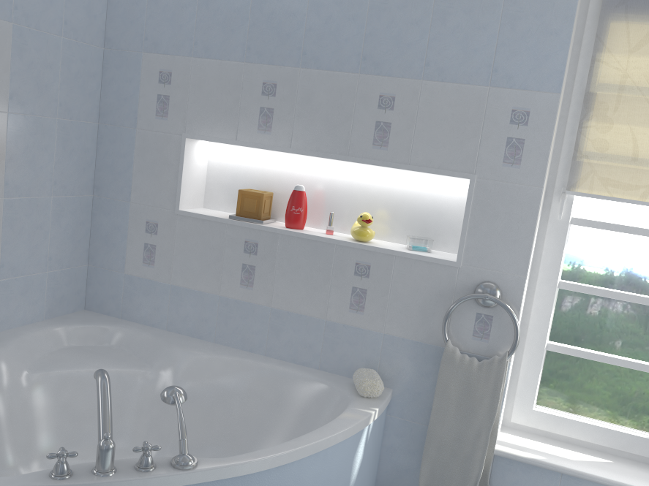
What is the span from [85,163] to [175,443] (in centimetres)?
132

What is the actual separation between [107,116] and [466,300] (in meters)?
1.80

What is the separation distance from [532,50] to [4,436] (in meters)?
2.37

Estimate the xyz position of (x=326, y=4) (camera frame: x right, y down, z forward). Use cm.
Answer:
(1, -94, 256)

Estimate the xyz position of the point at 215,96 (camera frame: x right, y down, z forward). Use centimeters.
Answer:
(-46, -62, 278)

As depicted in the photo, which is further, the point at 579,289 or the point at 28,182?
the point at 28,182

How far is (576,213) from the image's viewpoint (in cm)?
248

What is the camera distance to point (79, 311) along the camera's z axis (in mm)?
3099

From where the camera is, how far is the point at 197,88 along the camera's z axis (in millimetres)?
2806

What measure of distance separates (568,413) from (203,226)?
171 cm

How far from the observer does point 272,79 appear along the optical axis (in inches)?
105

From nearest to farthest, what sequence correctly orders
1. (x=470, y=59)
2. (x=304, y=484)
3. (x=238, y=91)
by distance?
1. (x=304, y=484)
2. (x=470, y=59)
3. (x=238, y=91)

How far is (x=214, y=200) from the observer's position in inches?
120

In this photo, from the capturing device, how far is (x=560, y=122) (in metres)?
2.48

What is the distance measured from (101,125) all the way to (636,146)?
7.44ft

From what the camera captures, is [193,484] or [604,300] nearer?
[193,484]

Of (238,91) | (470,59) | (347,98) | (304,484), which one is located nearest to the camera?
(304,484)

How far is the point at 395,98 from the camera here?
8.18ft

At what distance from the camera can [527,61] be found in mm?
2307

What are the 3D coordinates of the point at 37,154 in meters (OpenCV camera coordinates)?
(-1.18, -0.36, 2.71)

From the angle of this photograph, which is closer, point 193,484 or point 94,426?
point 193,484

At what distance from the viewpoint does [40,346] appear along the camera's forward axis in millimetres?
2744

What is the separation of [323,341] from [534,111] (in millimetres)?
1225
